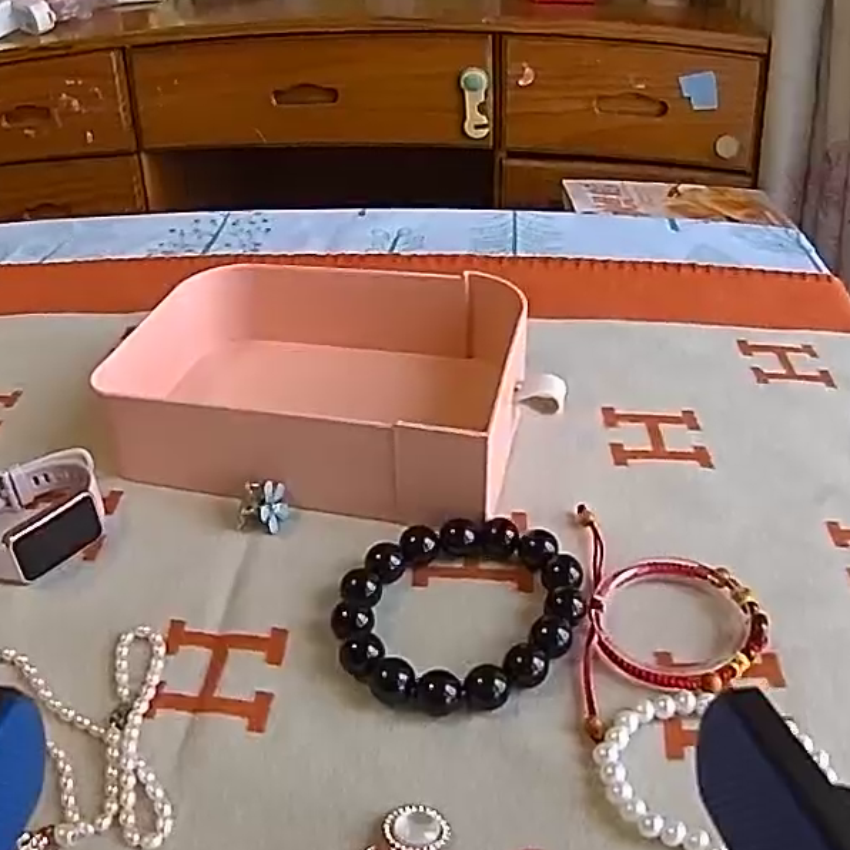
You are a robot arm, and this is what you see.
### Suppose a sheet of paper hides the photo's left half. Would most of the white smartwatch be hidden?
yes

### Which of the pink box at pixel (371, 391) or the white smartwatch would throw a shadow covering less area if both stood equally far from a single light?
the white smartwatch

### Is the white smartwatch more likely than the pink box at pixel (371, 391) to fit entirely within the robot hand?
yes

